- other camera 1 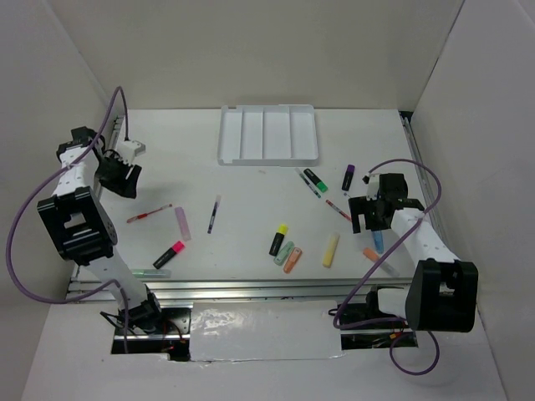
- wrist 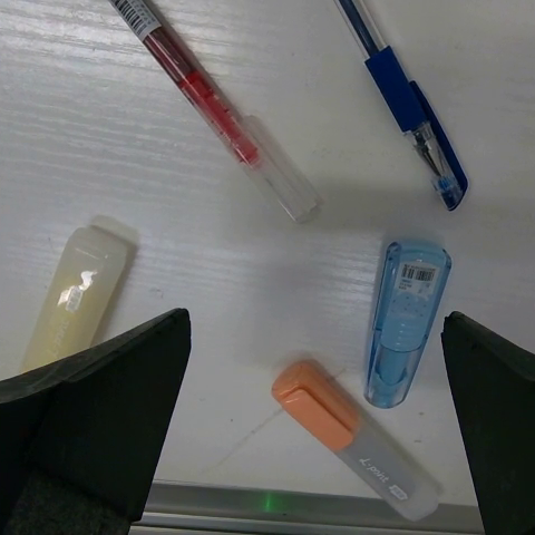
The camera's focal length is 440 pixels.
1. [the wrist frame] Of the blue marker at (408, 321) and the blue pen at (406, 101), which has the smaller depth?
the blue pen
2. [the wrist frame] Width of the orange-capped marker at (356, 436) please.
~0.025 m
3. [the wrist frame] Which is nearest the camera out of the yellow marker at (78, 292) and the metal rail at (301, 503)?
the yellow marker
